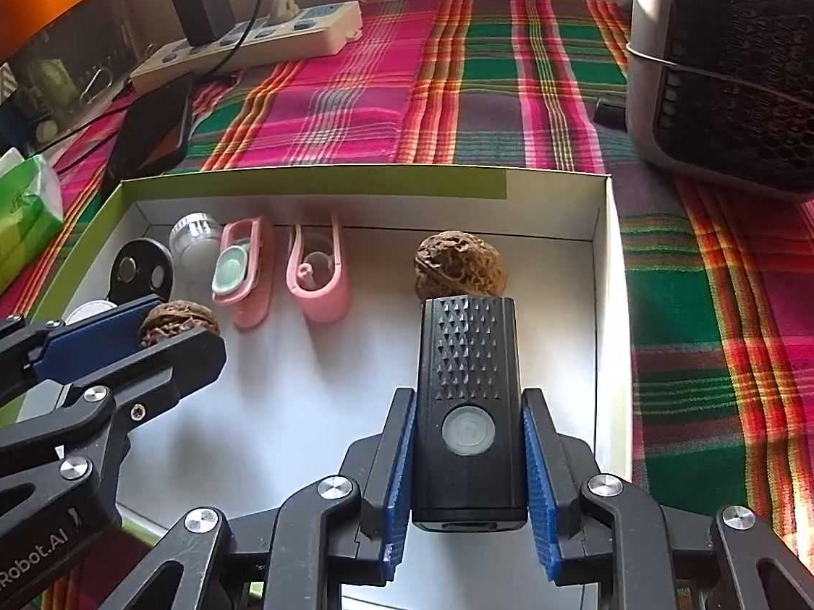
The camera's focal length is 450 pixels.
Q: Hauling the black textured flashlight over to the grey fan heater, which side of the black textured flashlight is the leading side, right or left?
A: right
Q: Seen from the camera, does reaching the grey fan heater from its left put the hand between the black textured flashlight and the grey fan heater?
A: yes
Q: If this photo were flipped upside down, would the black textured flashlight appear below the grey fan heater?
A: no
